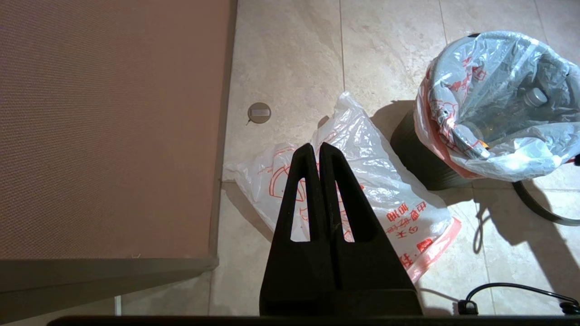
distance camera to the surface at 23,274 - 19.5cm
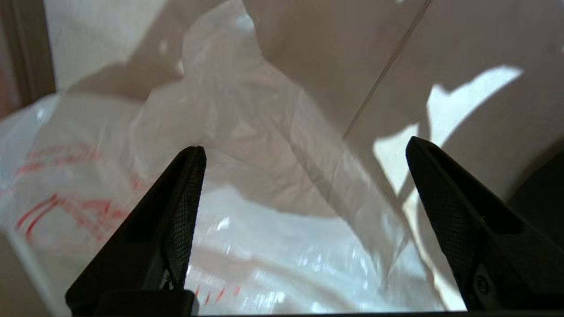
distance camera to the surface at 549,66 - 19.3cm
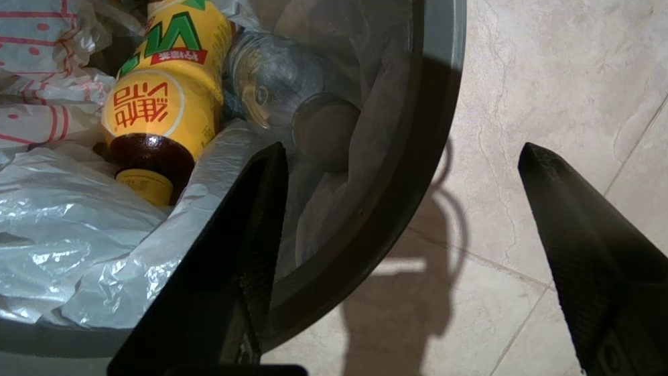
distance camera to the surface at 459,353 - 50.8cm
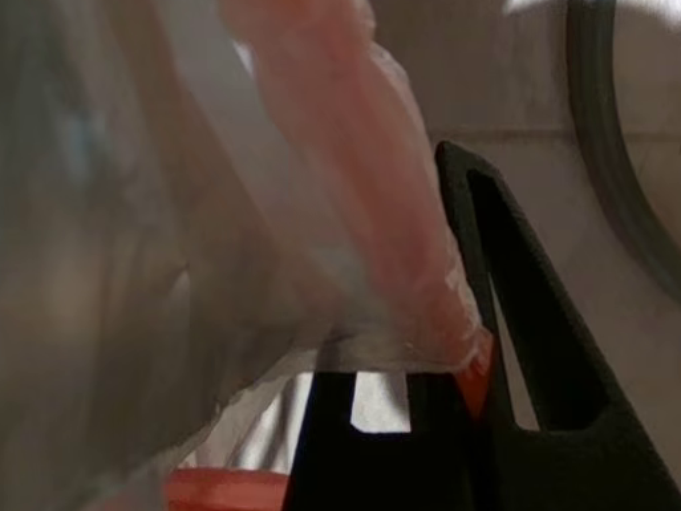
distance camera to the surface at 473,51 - 28.2cm
